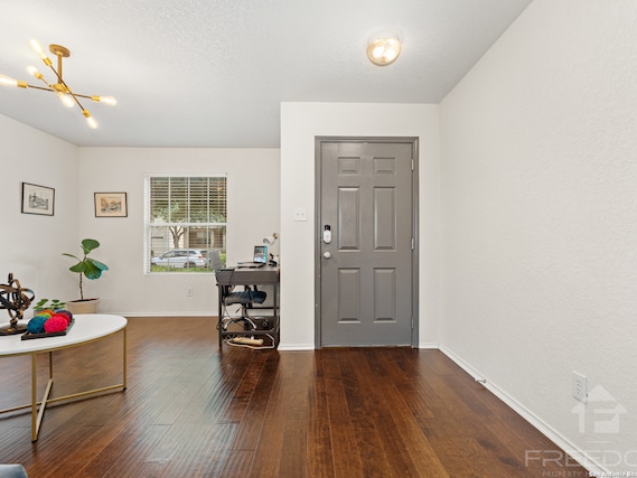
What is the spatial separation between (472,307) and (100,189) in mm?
5245

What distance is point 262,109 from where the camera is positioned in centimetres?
351

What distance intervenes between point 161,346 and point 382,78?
3.34 metres

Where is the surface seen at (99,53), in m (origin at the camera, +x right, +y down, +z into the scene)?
(-1.61, -1.37, 2.46)

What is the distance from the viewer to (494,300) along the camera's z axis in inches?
89.8

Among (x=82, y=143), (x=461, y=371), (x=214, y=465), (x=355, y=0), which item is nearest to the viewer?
(x=214, y=465)

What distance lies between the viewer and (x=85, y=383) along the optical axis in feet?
8.18

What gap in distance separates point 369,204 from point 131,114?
2.81 m

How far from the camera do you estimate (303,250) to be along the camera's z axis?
327cm

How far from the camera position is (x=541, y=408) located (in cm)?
180

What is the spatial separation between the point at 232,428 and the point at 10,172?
411 centimetres

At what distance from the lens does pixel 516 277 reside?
2.02m

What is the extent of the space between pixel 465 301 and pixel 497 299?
0.52 meters

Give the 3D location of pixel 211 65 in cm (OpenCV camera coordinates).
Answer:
(-85, -138, 263)

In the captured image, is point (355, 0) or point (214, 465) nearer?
point (214, 465)

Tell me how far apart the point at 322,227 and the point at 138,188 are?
329 centimetres

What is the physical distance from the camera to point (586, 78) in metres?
1.49

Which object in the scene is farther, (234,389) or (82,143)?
(82,143)

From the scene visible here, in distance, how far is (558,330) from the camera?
65.9 inches

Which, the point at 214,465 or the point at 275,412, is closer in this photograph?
the point at 214,465

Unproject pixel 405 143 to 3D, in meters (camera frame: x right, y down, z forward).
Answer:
(0.89, -0.96, 3.30)

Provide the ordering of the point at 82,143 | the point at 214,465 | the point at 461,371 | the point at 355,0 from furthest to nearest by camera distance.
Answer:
the point at 82,143
the point at 461,371
the point at 355,0
the point at 214,465

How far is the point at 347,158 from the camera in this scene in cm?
329
